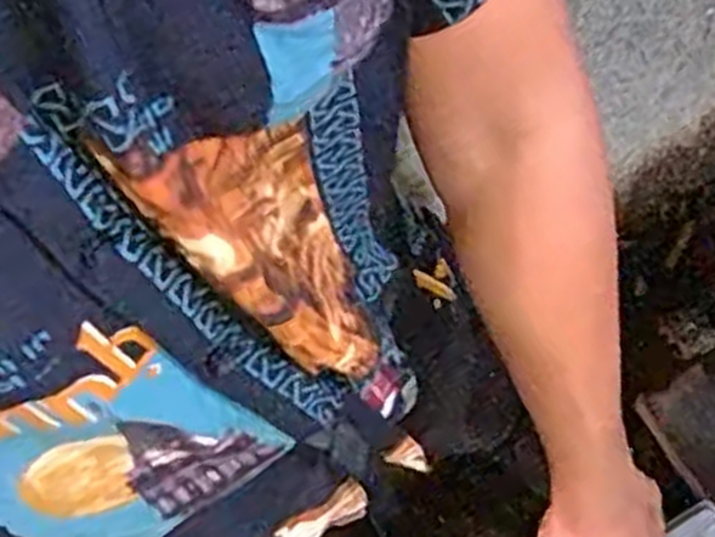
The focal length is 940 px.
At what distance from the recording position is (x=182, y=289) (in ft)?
1.121

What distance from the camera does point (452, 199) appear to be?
0.410 meters

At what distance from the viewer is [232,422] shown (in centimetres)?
38.6

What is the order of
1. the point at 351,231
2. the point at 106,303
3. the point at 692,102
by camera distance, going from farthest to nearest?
the point at 692,102, the point at 351,231, the point at 106,303

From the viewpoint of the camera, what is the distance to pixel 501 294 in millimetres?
433

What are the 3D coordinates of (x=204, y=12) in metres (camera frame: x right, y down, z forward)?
(-0.040, -0.068, 0.260)

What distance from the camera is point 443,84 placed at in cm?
36.3

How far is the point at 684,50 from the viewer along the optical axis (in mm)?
1123

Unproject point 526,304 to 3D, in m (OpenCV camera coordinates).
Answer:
(0.079, 0.017, 0.433)

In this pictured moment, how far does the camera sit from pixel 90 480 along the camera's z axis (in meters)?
0.377

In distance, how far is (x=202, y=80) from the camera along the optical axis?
0.277 meters

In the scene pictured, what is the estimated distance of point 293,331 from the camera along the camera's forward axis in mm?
355

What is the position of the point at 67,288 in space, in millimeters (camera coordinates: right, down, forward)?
(-89, 7, 306)

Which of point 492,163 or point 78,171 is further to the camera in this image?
point 492,163

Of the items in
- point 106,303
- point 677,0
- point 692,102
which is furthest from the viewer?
point 692,102

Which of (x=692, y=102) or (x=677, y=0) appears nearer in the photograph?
(x=677, y=0)

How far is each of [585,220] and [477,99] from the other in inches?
3.30

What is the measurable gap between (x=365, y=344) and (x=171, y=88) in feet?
0.488

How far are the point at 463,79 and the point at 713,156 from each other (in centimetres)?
113.0

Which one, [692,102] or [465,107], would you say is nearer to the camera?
[465,107]

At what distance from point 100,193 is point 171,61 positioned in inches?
2.09

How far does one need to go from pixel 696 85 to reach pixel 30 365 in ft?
3.571

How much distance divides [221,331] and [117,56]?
0.134 metres
